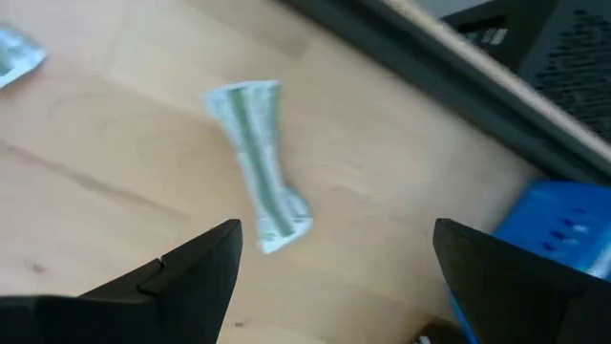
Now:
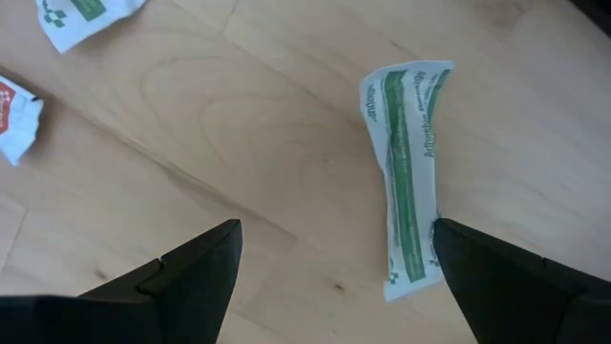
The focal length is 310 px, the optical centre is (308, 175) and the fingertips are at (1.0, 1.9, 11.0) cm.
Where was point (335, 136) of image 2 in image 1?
[200, 137]
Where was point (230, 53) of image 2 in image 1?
[112, 89]
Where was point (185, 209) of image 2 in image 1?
[99, 205]
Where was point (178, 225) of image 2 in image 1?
[94, 217]
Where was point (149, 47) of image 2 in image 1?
[52, 90]
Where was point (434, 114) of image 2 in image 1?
[275, 114]
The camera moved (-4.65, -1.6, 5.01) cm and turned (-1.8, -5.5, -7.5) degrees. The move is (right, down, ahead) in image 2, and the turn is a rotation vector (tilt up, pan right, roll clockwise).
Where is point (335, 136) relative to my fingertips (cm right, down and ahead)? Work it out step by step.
Same point in image 1: (200, 137)
Lens distortion: small
With the camera's turn undone = (200, 137) rotated by (1.8, 5.5, 7.5) degrees = (238, 117)
Disparity in x = 238 - 335 = -97 px
Pixels from centre = 238 - 308 = -70 px
Depth = (focal length * move right - pixels from centre * move ahead) / disparity = (310 * (-4.65) - (-70) * 5.01) / (-97) = (-1441.5 - (-350.7)) / (-97) = -1090.8 / (-97) = 11.2 cm
Right of the camera = (x - centre x) * depth / focal length = (335 - 308) * 11.2 / 310 = 1.0 cm
Down from the camera = (y - centre y) * depth / focal length = (136 - 175) * 11.2 / 310 = -1.4 cm
From the fingertips = (right, down, depth) - fingertips = (1.0, -1.4, 11.2) - (1.0, 1.9, 11.0) = (0.0, -3.3, 0.2) cm
If I closed now, would that point be between the fingertips? no
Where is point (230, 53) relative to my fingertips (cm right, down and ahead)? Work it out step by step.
Same point in image 1: (112, 89)
Lens distortion: small
With the camera's turn undone = (112, 89) rotated by (1.8, 5.5, 7.5) degrees = (162, 61)
Disparity in x = 162 - 230 = -68 px
Pixels from centre = 162 - 308 = -146 px
Depth = (focal length * move right - pixels from centre * move ahead) / disparity = (310 * (-4.65) - (-146) * 5.01) / (-68) = (-1441.5 - (-731.46)) / (-68) = -710.04 / (-68) = 10.4 cm
Right of the camera = (x - centre x) * depth / focal length = (230 - 308) * 10.4 / 310 = -2.6 cm
Down from the camera = (y - centre y) * depth / focal length = (53 - 175) * 10.4 / 310 = -4.1 cm
From the fingertips = (right, down, depth) - fingertips = (-2.6, -4.1, 10.4) - (1.0, 1.9, 11.0) = (-3.6, -6.0, -0.6) cm
If I closed now, would that point be between the fingertips? no
